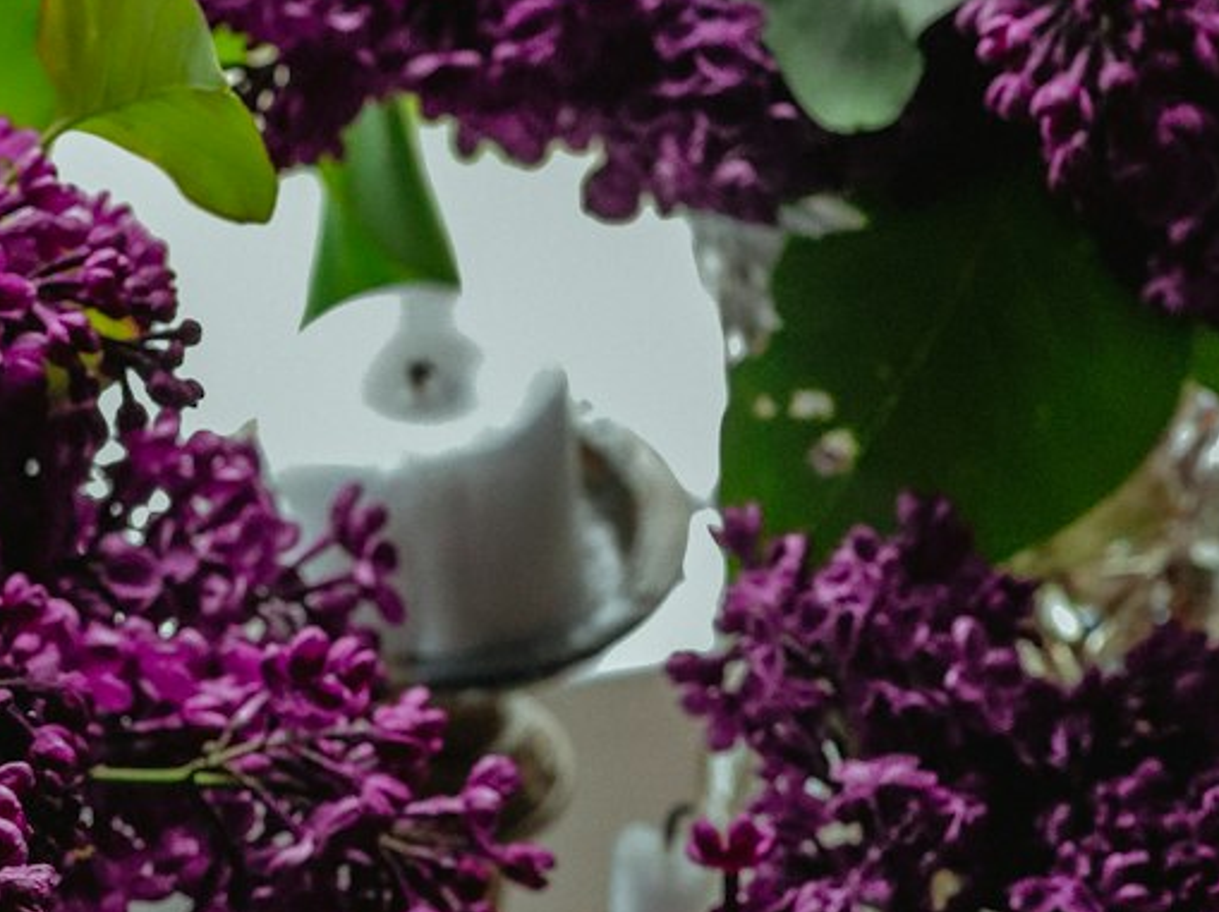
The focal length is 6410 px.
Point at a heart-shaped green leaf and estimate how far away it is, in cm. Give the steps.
Pixel: (951, 372)
Edge pixels: (726, 415), (1186, 329)
Size in the image = √((1186 − 726)² + (415 − 329)²) = 468 px
True size ≈ 8.0 cm
Distance = focal length × true size / size in the image = 6410 × 8.0 / 468 = 109.6 cm
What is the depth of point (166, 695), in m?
1.021
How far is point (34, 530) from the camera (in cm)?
103.3
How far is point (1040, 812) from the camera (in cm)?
105.6
